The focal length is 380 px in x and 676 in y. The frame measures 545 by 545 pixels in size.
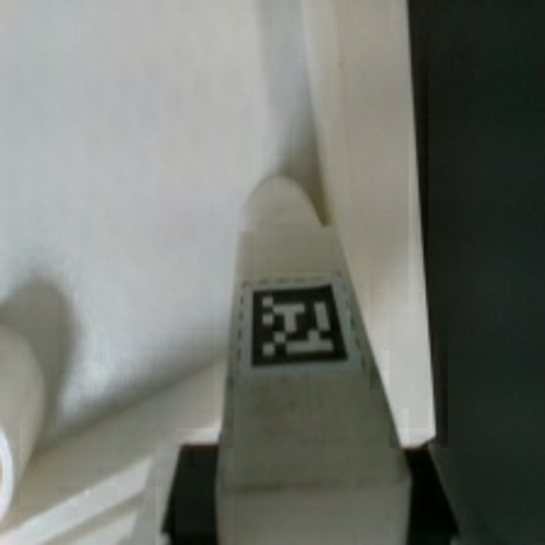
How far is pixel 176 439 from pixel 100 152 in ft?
0.208

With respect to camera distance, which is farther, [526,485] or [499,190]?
[526,485]

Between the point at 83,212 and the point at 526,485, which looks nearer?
the point at 83,212

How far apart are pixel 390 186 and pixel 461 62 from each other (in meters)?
0.047

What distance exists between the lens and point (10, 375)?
0.442ft

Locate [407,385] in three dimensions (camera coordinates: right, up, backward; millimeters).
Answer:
(48, -24, -141)

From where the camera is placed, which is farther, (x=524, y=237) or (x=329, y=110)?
(x=524, y=237)

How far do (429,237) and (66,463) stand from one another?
0.493ft

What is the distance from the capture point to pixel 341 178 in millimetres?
123

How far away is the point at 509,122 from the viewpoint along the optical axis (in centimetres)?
15.1

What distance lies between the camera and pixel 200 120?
0.456 feet

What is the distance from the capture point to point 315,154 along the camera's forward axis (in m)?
0.145

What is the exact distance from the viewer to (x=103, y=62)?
13.2 cm

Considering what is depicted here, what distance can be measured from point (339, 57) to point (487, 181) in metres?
0.079

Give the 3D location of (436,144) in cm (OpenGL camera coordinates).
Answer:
(6.2, 2.7, -15.0)

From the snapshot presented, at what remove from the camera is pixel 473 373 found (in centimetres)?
17.2

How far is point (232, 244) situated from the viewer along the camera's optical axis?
149 millimetres

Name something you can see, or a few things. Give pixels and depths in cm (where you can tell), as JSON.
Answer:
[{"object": "leg", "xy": [298, 341]}, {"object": "panel", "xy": [122, 171], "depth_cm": 14.0}]
